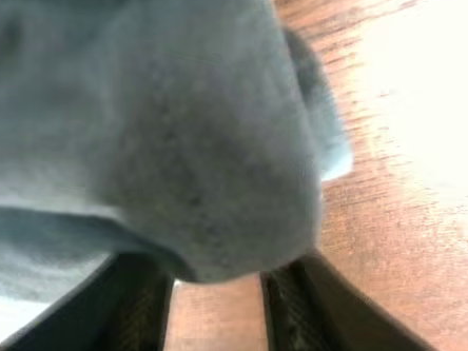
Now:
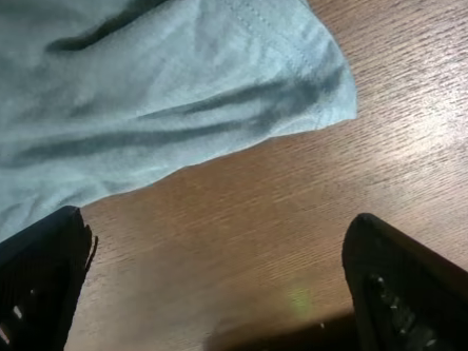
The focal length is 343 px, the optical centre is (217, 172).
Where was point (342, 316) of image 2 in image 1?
out of view
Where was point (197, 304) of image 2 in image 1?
out of view
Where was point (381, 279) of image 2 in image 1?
on the gripper
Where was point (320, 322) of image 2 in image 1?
out of view
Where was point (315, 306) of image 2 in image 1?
out of view
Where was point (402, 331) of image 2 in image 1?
on the gripper
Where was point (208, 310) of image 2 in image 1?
out of view
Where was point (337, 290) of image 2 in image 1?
out of view
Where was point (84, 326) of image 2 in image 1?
out of view
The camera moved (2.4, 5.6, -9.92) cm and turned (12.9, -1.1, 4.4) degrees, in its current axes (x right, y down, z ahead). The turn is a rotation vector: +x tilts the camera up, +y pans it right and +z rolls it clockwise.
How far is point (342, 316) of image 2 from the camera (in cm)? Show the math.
Match in image 1: out of view, so can't triangulate
Depth by eye ≈ 25.9 cm
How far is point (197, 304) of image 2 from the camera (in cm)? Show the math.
Match in image 1: out of view, so can't triangulate
Depth by eye ≈ 24.9 cm
